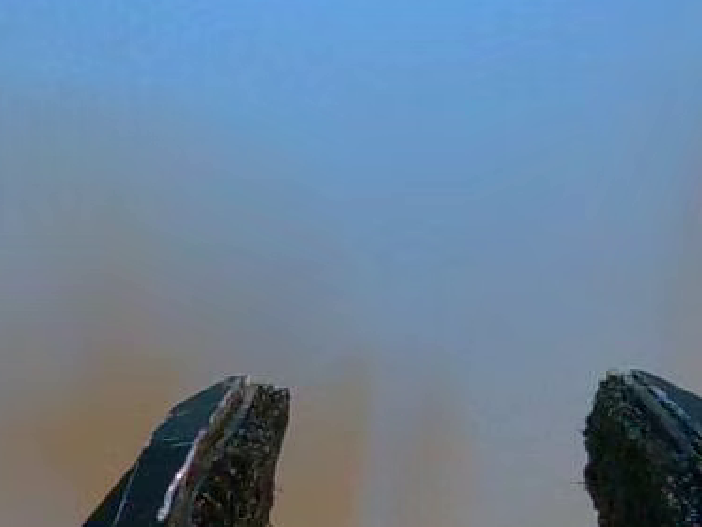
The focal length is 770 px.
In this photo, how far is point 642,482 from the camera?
0.086 meters

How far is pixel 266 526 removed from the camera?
0.106 meters

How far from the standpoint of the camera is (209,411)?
0.091 metres

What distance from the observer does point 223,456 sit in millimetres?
84
